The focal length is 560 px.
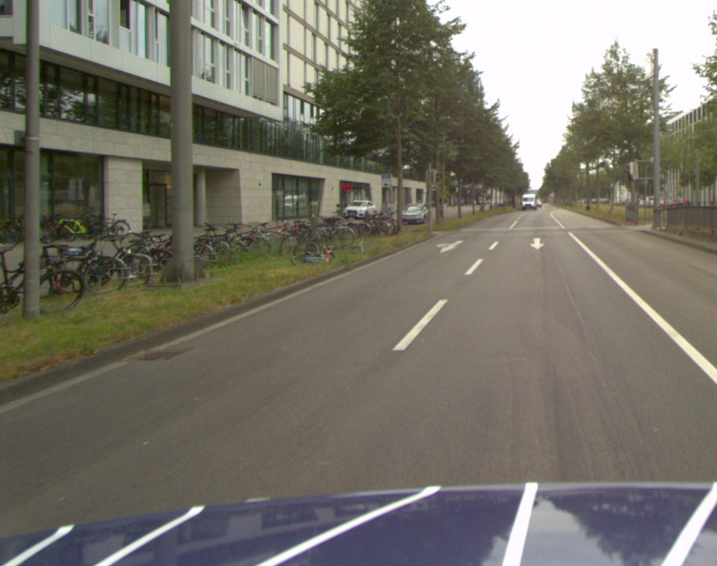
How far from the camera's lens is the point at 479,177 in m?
60.9

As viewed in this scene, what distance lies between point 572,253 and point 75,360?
41.1 feet

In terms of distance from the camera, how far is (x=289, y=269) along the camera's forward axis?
1374 centimetres

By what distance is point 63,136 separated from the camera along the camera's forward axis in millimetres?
26407

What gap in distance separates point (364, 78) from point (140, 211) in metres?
14.1

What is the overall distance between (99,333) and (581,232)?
20723 millimetres

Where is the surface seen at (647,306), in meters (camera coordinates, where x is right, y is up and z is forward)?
(4.27, -0.44, 7.66)

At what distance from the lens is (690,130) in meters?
53.8

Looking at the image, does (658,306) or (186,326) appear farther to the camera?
(186,326)

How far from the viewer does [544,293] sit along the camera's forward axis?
9366 mm

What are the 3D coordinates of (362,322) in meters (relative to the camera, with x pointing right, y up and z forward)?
(0.14, -0.56, 8.58)

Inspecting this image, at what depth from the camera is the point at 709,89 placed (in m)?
11.8

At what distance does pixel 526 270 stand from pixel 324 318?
5.52 meters

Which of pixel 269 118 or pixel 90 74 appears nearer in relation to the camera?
pixel 90 74

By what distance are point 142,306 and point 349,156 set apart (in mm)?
16016

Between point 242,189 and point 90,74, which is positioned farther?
point 242,189

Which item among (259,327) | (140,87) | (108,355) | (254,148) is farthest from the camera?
(254,148)

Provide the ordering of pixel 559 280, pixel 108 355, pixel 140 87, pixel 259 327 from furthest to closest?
pixel 140 87, pixel 559 280, pixel 259 327, pixel 108 355

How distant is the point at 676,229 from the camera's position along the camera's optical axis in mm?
18081

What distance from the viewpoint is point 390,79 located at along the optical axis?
76.2 ft

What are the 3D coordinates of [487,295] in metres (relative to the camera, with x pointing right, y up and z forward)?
(2.31, -0.25, 9.89)

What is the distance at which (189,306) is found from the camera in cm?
976

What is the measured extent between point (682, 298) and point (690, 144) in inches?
2294
